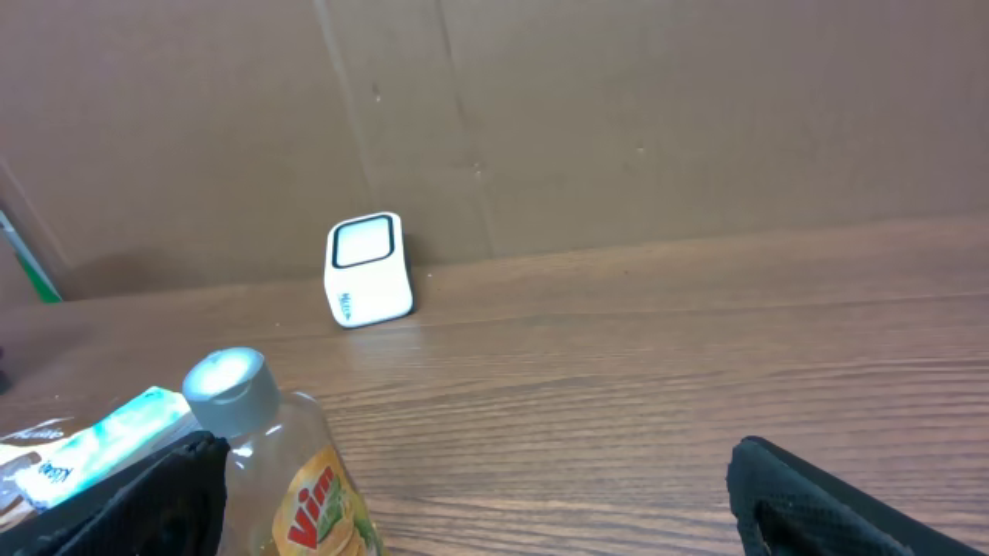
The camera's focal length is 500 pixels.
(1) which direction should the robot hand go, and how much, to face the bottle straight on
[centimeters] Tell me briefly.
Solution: About 8.1 cm to the left and 10.4 cm down.
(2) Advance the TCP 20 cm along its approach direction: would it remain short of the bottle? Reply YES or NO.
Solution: NO
